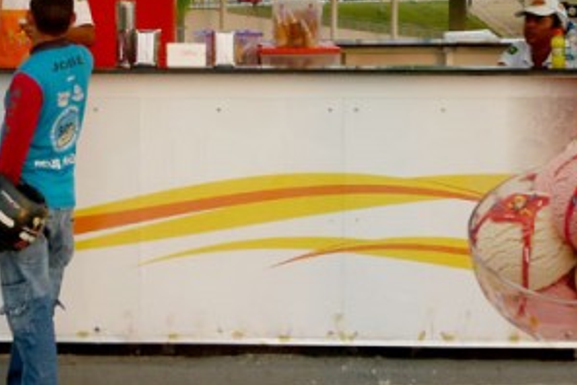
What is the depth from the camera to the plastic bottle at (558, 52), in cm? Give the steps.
Edges: (560, 32), (559, 69)
Physical size across the line of sight ≈ 16.3 cm
Size in pixels = sqrt((560 - 559)^2 + (69 - 32)^2) = 37 px
Focal length ≈ 1240 px
Distance from the camera = focal length * physical size / size in pixels = 1240 * 16.3 / 37 = 546.3 cm
